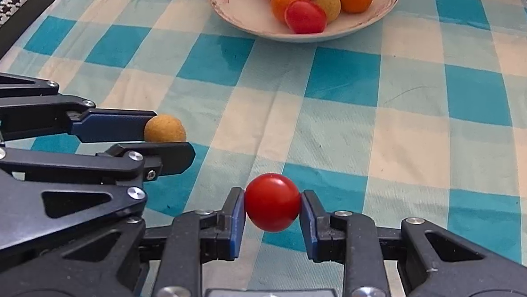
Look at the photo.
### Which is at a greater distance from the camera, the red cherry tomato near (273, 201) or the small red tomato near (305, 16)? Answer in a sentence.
That's the small red tomato.

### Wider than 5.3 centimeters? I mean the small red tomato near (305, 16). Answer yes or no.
No.

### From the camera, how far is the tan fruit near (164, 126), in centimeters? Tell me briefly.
Roughly 17.5 centimeters from the viewpoint.

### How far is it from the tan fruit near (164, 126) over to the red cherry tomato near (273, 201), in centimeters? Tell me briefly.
Estimated: 7.8 centimeters.

